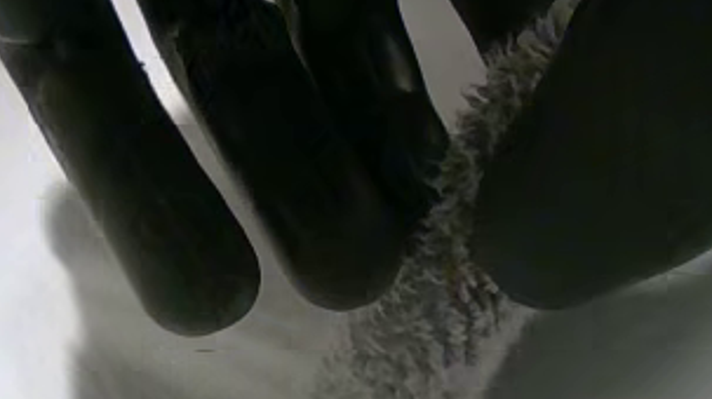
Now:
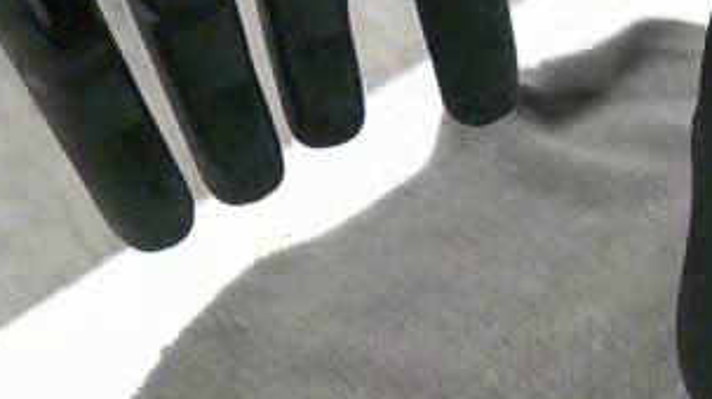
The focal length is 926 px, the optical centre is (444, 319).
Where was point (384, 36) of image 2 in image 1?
out of view
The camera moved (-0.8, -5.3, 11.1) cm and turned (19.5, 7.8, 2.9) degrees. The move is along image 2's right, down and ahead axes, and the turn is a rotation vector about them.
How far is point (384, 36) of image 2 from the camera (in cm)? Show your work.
Same point in image 1: out of view, so can't triangulate
Depth by eye ≈ 79.6 cm
